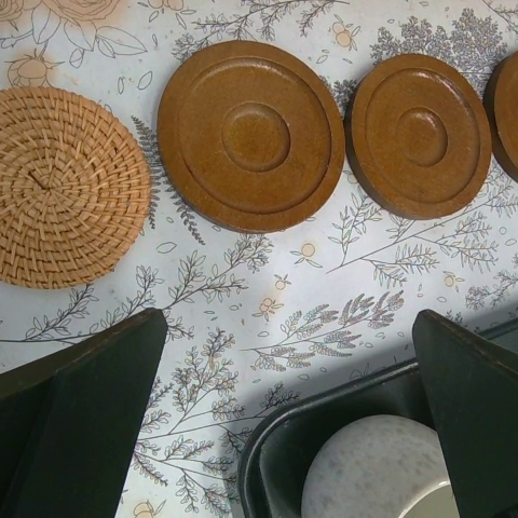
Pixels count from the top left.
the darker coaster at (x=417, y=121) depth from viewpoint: 279 millimetres.
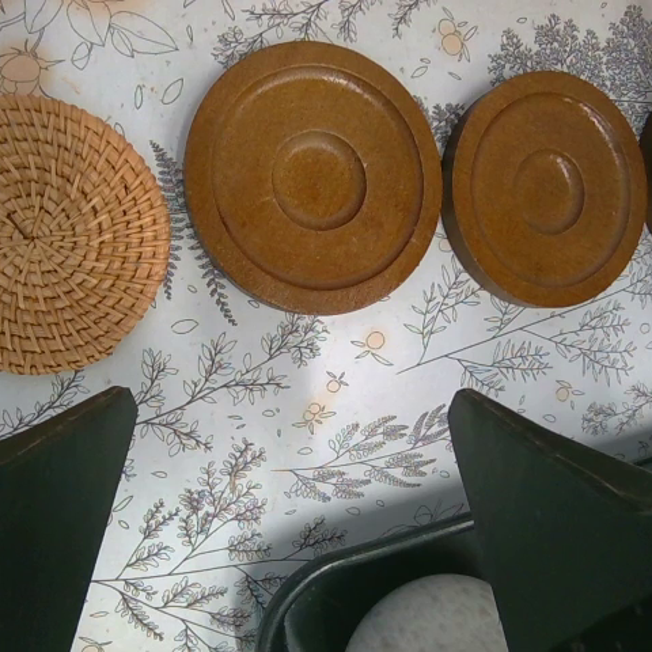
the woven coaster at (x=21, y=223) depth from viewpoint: 187 millimetres.
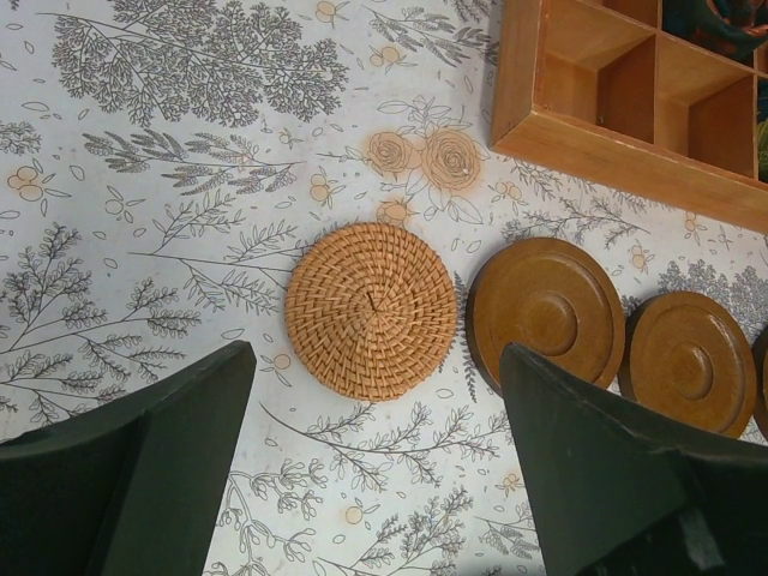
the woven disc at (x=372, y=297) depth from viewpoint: 260 millimetres.
